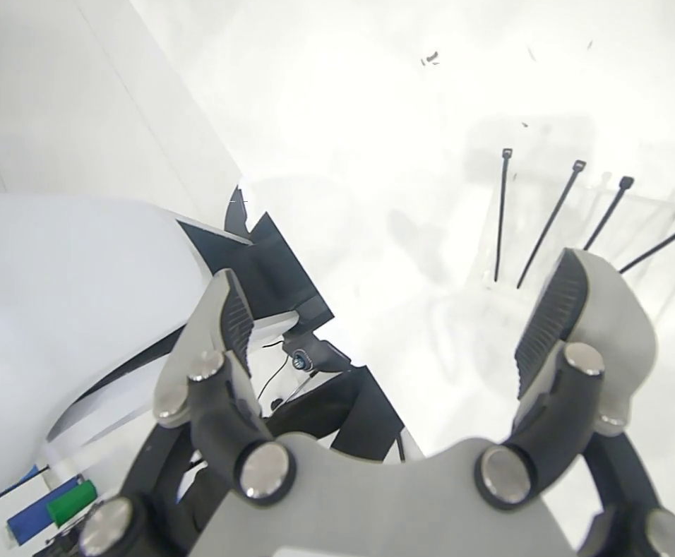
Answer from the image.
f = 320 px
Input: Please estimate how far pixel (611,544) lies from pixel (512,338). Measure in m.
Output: 0.172 m.
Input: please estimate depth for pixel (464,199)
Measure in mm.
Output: 203 mm.
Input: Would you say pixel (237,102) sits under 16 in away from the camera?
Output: Yep.
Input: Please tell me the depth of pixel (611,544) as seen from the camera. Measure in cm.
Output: 5.9 cm.
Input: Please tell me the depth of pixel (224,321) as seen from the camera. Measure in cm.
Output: 10.7 cm.
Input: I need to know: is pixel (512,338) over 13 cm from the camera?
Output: Yep.
